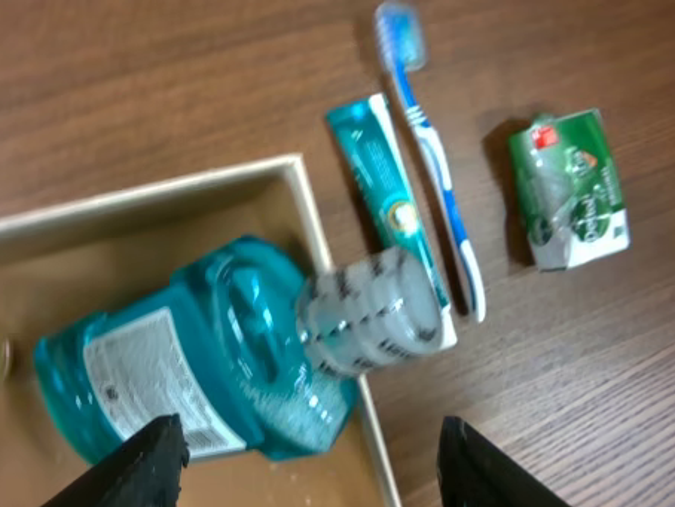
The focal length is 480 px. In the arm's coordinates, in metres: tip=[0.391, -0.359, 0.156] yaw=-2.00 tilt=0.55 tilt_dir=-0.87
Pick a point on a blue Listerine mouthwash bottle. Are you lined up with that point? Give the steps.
Blue Listerine mouthwash bottle: at (195, 356)
Going straight down, the gripper lands at: (264, 384)
Gap right in the picture: about -0.021 m
Gap up in the picture: about 0.007 m
Picture right, in the arm's axes = (cos(yaw), sin(yaw)) = (cos(-2.00), sin(-2.00)) = (-0.416, -0.909)
Picture up, in the arm's axes = (-sin(yaw), cos(yaw)) = (0.909, -0.416)
Move = gap right * picture right + gap up * picture up = -0.021 * (-0.416, -0.909) + 0.007 * (0.909, -0.416) = (0.015, 0.016) m
Goal = tip + move = (0.391, -0.359) + (0.015, 0.016) = (0.406, -0.343) m
Length of the move = sqrt(0.015^2 + 0.016^2) = 0.022 m
Lined up (within 0.02 m)? 0.022 >= 0.02, so no
